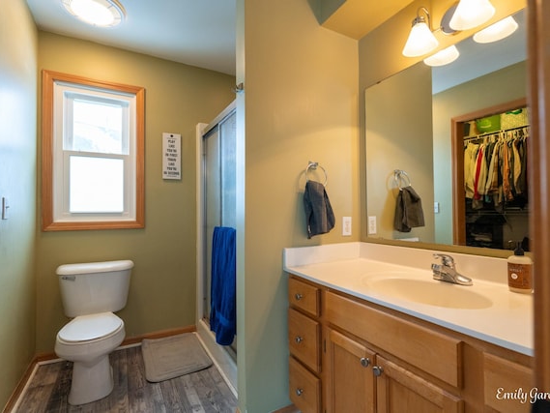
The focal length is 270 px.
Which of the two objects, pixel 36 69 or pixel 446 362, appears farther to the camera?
pixel 36 69

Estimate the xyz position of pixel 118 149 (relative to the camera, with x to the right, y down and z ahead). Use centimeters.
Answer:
(-137, -50, 235)

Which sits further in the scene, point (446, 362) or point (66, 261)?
point (66, 261)

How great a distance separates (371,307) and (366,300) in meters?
0.03

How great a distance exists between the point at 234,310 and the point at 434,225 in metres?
1.26

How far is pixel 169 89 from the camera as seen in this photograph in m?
2.50

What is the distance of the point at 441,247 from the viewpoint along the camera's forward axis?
4.43 ft

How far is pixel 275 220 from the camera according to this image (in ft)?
4.85

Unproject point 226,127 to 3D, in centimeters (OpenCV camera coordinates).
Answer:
(-37, -61, 207)

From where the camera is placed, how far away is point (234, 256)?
69.0 inches

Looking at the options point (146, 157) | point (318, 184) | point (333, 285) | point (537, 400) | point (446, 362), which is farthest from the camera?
point (146, 157)

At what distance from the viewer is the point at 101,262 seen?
7.21 ft

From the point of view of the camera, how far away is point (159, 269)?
2.45 metres

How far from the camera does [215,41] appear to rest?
221 centimetres

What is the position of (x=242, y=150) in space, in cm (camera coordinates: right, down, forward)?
(-18, -30, 143)

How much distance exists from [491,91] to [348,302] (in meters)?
1.12

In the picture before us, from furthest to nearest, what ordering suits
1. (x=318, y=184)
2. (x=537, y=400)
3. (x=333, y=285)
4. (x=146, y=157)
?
(x=146, y=157) → (x=318, y=184) → (x=333, y=285) → (x=537, y=400)

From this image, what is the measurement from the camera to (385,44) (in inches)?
64.0

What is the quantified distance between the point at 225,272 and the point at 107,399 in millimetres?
1066

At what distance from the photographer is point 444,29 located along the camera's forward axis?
1.33 m

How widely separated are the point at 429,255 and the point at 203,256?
1.88 metres

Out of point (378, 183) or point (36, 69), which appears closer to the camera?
point (378, 183)

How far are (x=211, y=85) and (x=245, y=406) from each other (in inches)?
104
